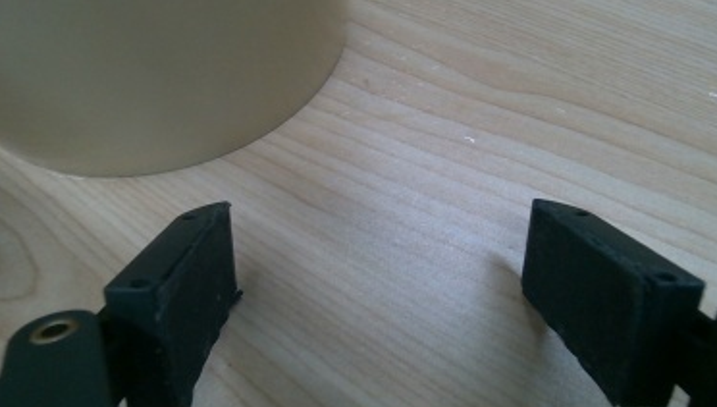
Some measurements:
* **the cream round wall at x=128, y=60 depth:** 0.083 m
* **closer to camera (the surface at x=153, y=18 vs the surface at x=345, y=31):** the surface at x=153, y=18
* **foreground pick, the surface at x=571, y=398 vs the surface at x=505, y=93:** the surface at x=571, y=398
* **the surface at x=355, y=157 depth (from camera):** 0.123 m
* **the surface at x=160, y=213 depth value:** 0.113 m
